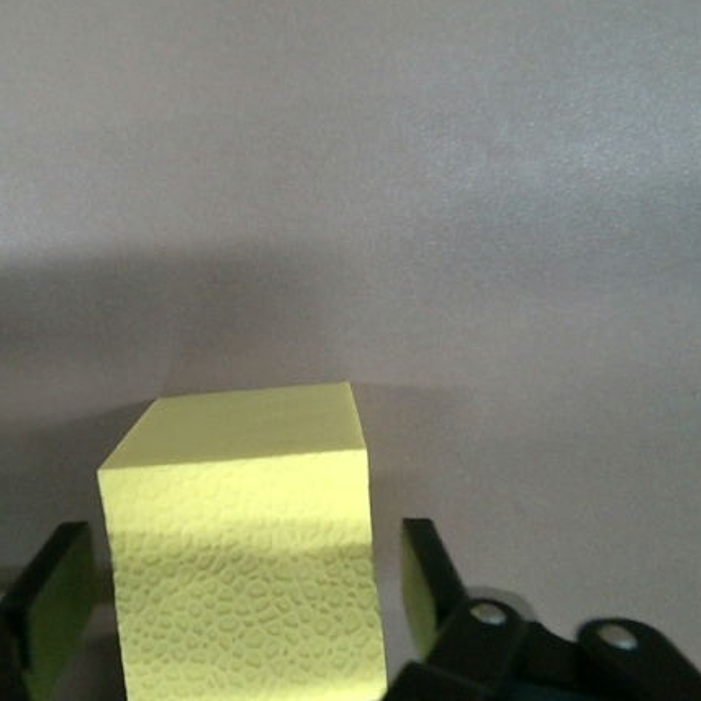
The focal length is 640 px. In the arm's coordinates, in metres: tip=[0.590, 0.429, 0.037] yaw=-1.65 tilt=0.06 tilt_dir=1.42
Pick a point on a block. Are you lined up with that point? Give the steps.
Block: at (236, 492)
Where the gripper would land: (247, 541)
Gap right in the image ≈ 0.002 m
Gap up in the image ≈ 0.024 m
Image right, in the arm's axes = (cos(yaw), sin(yaw)) = (cos(-1.65), sin(-1.65)) = (-0.079, -0.997)
Image up, in the arm's axes = (-sin(yaw), cos(yaw)) = (0.997, -0.079)
Move = gap right × image right + gap up × image up = 0.002 × (-0.079, -0.997) + 0.024 × (0.997, -0.079) = (0.024, -0.004) m
Goal = tip + move = (0.590, 0.429) + (0.024, -0.004) = (0.614, 0.425) m
Length of the move = √(0.024² + (-0.004)²) = 0.024 m
Lined up (within 0.02 m)? 0.024 ≥ 0.02, so no
